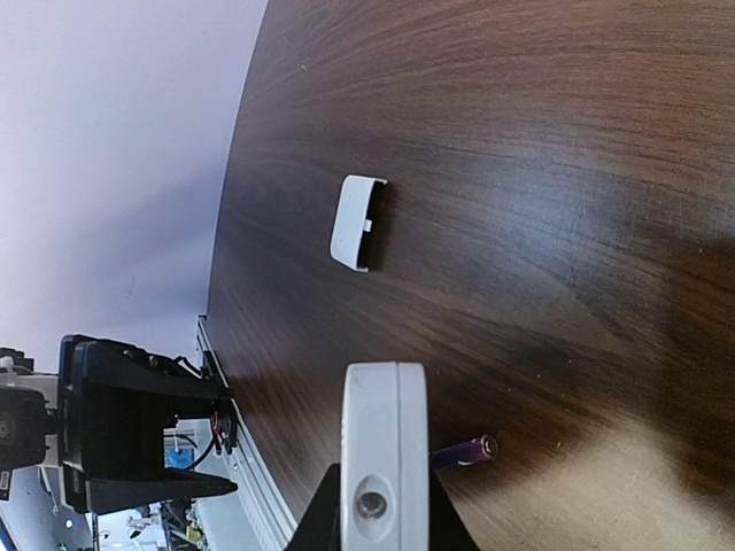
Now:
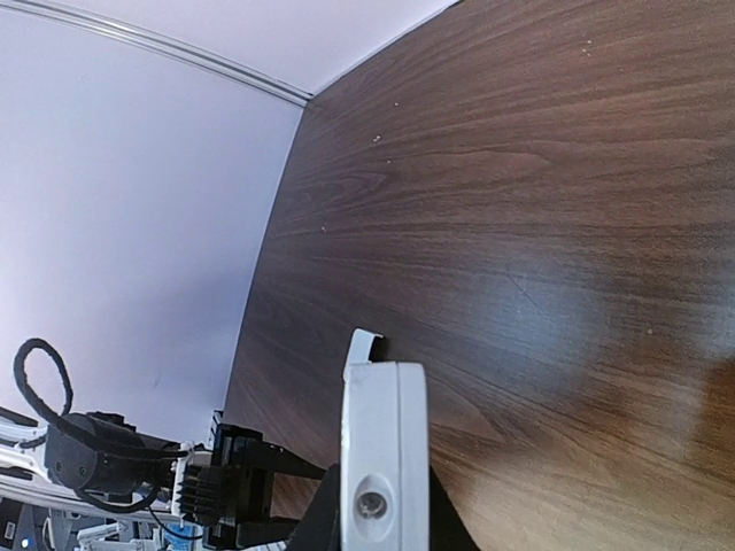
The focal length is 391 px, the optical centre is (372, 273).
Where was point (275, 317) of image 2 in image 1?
[251, 190]
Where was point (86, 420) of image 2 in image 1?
moved
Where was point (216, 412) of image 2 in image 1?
[200, 317]
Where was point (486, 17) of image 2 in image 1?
out of view
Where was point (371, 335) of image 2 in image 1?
[369, 181]
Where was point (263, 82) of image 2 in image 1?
out of view
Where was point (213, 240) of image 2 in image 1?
[182, 116]
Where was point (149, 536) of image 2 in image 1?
hidden
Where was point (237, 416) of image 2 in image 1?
[218, 319]
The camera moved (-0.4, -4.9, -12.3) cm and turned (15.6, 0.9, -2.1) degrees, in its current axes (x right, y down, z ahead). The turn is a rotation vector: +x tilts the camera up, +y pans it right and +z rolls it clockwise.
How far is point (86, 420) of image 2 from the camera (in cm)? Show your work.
Match in image 1: it moved, so can't triangulate
Depth by eye ≈ 20.4 cm
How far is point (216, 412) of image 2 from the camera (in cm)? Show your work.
Match in image 1: (200, 317)
Lens distortion: too large to triangulate
Depth by eye ≈ 76.6 cm
